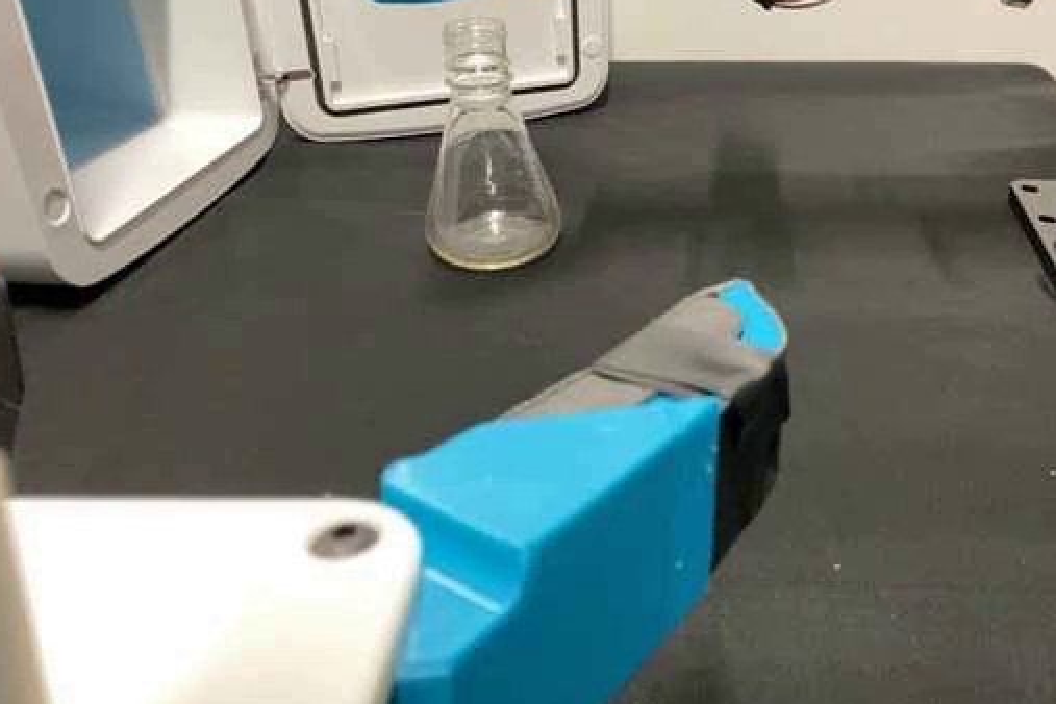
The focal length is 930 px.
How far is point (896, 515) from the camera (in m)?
0.347
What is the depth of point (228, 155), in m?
0.650
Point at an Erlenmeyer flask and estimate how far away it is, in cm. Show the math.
Pixel: (494, 219)
Opposite edges: (492, 19), (492, 269)
Size in the image = 269 − 19 = 250 px
Physical size ≈ 14.0 cm
Distance = focal length × physical size ÷ size in the image = 930 × 14.0 ÷ 250 = 52.1 cm
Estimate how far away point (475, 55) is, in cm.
51.4
